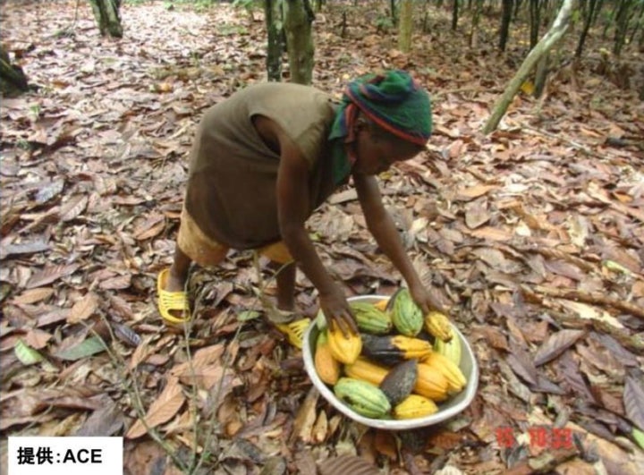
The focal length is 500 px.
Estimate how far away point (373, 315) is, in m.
2.020
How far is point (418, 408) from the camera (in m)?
1.823
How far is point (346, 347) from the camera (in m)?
1.874
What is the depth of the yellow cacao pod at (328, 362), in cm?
192.3
